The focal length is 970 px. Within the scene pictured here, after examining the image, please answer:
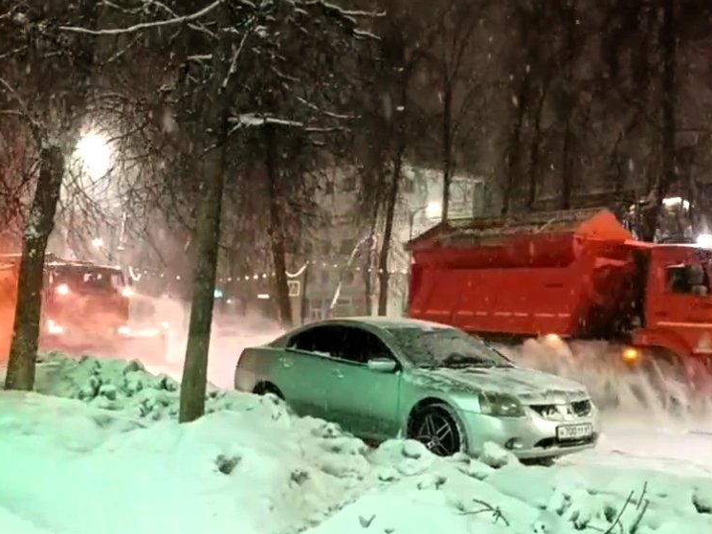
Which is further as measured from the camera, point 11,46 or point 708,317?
point 708,317

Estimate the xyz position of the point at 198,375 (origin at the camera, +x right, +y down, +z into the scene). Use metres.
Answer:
(-1.47, 1.02, 9.26)

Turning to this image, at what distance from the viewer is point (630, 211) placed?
2287cm

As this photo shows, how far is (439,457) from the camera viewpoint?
307 inches

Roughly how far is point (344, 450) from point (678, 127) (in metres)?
16.8

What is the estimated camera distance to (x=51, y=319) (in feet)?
69.3

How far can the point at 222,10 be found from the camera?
28.6ft

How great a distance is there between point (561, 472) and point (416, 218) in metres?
41.8

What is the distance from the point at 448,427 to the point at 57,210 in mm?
6578

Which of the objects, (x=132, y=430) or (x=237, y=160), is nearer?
(x=132, y=430)

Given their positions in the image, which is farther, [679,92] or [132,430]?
[679,92]

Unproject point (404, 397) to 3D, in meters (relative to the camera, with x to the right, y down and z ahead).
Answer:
(0.49, 1.32, 9.79)

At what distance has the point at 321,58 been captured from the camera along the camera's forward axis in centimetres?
948

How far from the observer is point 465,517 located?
6.01 m

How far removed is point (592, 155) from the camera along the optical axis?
24.9 meters

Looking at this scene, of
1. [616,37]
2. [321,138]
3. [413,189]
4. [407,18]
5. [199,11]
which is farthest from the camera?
[413,189]

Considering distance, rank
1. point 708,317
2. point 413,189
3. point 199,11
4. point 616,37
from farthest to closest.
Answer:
1. point 413,189
2. point 616,37
3. point 708,317
4. point 199,11

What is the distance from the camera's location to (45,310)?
2112 centimetres

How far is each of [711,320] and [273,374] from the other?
6563 millimetres

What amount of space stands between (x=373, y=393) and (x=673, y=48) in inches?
584

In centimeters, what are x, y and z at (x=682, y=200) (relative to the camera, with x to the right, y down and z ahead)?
(829, -169, 2403)

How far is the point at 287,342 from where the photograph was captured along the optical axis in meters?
11.8

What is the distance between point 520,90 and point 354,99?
17.0m
